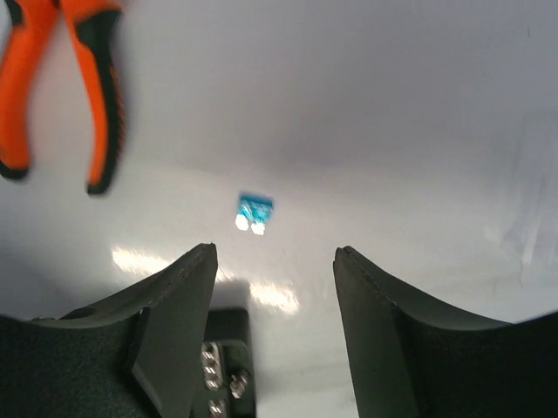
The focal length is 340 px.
**Question:** the depth at the small blue fuse at pixel <253, 209>?
(A) 40.0 cm (B) 81.4 cm (C) 19.6 cm
**Answer:** (C)

**Question:** Camera-to-spot at <475, 104> range?
(A) 49.2 cm (B) 30.3 cm (C) 18.7 cm
**Answer:** (C)

**Question:** is the spot at <71, 309> nearer to camera compared to the spot at <125, 144>
(A) Yes (B) No
**Answer:** (B)

**Question:** From where the camera stands, is the spot at <220, 268> or the spot at <442, 58> closer?
(A) the spot at <442, 58> (B) the spot at <220, 268>
**Answer:** (A)

